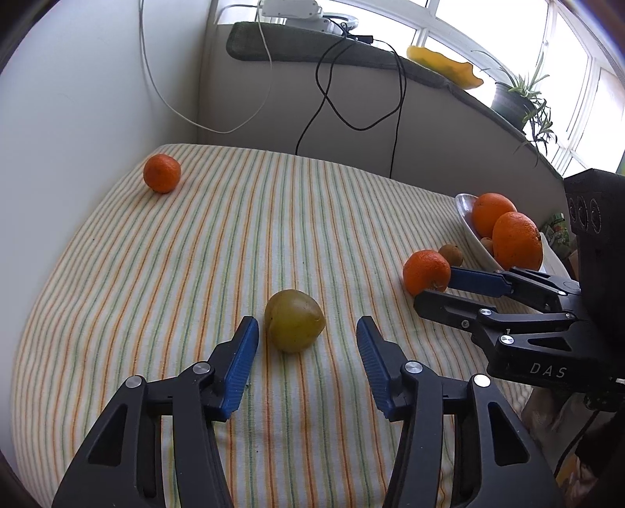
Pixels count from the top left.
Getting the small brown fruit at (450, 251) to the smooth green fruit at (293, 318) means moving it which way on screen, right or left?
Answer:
left
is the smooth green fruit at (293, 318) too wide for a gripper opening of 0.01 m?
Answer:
yes
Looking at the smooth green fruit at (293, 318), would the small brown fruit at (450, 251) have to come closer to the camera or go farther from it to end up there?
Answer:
closer
